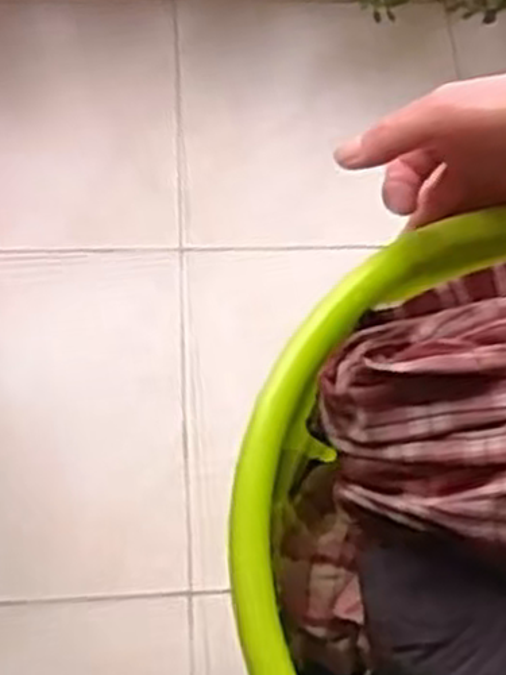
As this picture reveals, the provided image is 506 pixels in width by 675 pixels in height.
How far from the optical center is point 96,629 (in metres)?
0.839

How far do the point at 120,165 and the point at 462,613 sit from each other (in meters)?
0.643

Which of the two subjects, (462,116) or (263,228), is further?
(263,228)

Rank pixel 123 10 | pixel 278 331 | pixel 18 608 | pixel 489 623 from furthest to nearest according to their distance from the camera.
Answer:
pixel 123 10 > pixel 278 331 > pixel 18 608 > pixel 489 623

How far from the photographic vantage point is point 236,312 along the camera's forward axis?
3.054 feet

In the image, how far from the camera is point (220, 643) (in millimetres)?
844

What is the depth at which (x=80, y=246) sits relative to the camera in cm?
94.0

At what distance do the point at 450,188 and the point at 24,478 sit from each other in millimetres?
495

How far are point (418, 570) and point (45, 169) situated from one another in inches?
25.04

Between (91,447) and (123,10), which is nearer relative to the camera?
(91,447)

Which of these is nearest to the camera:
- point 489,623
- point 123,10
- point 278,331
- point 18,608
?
point 489,623

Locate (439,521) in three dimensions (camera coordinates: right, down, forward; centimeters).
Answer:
(7.5, 7.2, 42.8)

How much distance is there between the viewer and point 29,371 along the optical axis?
0.884m

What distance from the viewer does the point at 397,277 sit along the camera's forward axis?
49.7 cm

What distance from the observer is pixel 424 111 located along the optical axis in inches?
17.30

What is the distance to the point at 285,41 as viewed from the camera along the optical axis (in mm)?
1045

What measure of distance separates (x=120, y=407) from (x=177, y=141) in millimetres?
268

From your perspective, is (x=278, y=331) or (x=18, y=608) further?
(x=278, y=331)

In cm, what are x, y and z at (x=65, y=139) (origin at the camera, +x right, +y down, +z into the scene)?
(-18.1, -19.0, 97.4)

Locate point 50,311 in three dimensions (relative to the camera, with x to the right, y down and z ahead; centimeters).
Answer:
(-17.6, -2.4, 90.3)

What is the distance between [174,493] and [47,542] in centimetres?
10.7

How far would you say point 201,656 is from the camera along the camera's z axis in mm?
841

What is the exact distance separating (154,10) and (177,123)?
0.448 feet
